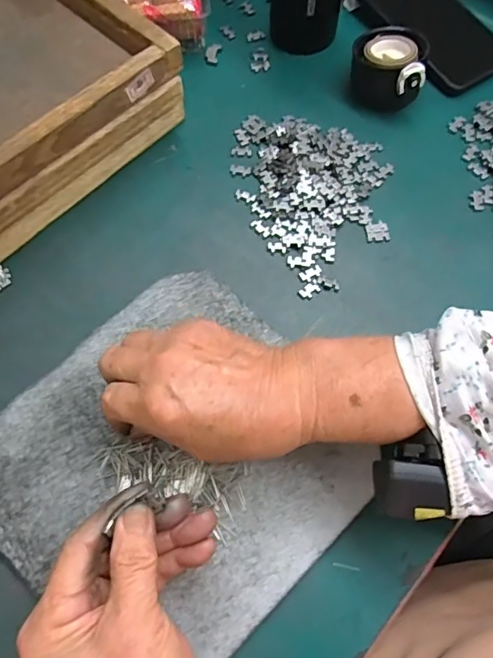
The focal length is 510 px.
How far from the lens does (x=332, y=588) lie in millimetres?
301

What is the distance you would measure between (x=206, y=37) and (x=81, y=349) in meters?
0.332

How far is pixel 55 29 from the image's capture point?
418mm

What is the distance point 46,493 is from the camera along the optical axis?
323mm

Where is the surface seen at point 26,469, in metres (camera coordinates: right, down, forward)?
(-0.139, 0.089, 0.327)

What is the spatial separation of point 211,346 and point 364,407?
0.298 ft

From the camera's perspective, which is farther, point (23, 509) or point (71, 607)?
point (23, 509)

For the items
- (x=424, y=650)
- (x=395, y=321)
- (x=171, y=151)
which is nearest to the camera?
(x=424, y=650)

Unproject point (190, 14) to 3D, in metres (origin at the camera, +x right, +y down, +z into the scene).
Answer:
(-0.049, -0.279, 0.455)

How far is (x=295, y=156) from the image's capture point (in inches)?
16.78

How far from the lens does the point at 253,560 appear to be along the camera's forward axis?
0.304 metres

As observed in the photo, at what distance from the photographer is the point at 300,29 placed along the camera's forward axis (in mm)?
465

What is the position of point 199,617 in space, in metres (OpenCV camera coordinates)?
(-0.027, 0.164, 0.292)

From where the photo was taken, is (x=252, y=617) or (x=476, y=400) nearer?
(x=476, y=400)

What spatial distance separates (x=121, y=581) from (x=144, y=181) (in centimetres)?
30.6

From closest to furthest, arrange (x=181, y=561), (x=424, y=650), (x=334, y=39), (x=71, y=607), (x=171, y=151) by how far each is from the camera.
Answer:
(x=71, y=607) → (x=181, y=561) → (x=424, y=650) → (x=171, y=151) → (x=334, y=39)

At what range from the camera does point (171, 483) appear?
321 millimetres

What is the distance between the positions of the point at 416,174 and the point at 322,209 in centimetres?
8.9

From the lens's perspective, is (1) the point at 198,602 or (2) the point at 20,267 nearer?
(1) the point at 198,602

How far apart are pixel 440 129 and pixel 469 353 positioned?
0.270 metres

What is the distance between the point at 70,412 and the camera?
0.344 metres

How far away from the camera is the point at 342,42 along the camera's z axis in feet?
1.605

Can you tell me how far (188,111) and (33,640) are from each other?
40.8 centimetres
